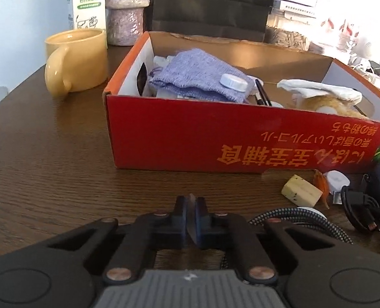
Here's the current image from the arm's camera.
- Need depth of the bench near x=29, y=170 from the camera. (Unit: cm) A rough figure will do.
- 19 centimeters
- What is the true 3D distance from the bench near x=29, y=170 to pixel x=103, y=144 in cm? A rough figure will do.
- 8 centimeters
- I want to know how far pixel x=103, y=144 is from the camera. (Unit: cm) A rough figure will do.
- 23 centimeters
- Camera distance of pixel x=355, y=123 in cm? A rough figure will do.
- 17 centimeters
- Give the 3D distance separating pixel x=25, y=29 and pixel x=33, y=13. (Unit: cm) A rough figure will do.
- 6 centimeters
- Say the depth of pixel x=25, y=29. (Unit: cm) A rough figure will do.
- 55 centimeters
- Check which of pixel x=167, y=33 and pixel x=5, y=44 is farther from the camera.
- Pixel x=5, y=44
- Tell me the distance between the camera and pixel x=33, y=13. (Unit: cm) A rough figure will do.
- 52 centimeters
